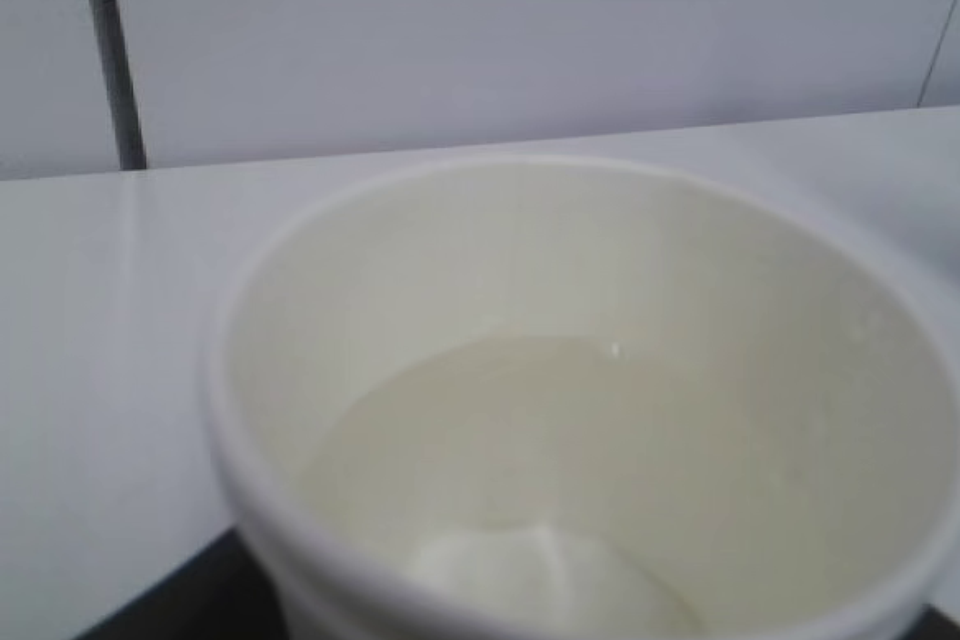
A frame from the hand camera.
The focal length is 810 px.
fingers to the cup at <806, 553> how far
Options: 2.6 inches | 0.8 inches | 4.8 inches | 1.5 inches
1.5 inches
